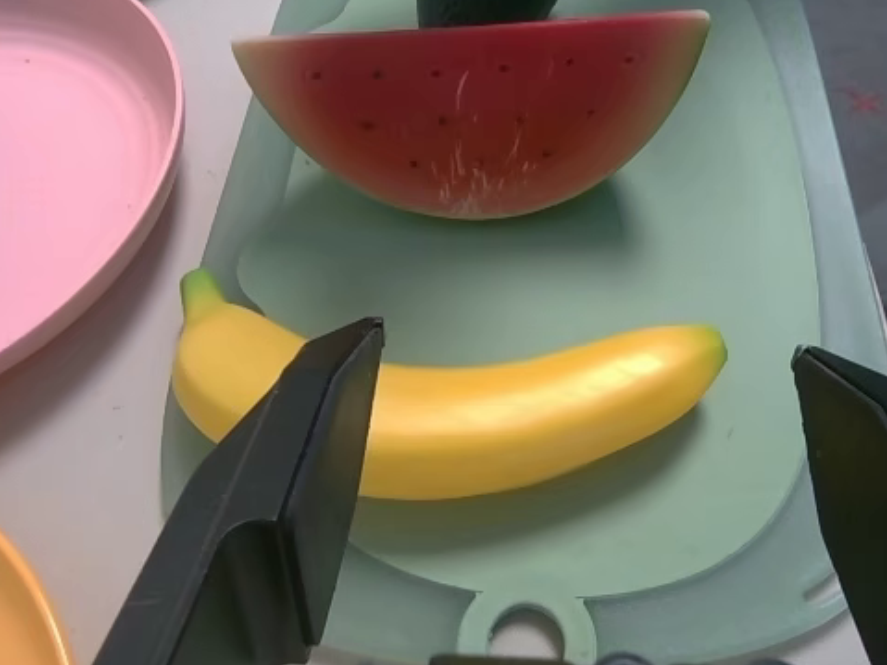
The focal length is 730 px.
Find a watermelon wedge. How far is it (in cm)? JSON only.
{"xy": [500, 121], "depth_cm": 19.7}
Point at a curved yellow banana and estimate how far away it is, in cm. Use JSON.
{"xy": [460, 432], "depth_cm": 17.1}
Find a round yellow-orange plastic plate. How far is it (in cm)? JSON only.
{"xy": [2, 658], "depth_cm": 16.5}
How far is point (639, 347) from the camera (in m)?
0.18
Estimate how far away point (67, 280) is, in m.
0.22
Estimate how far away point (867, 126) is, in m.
1.22
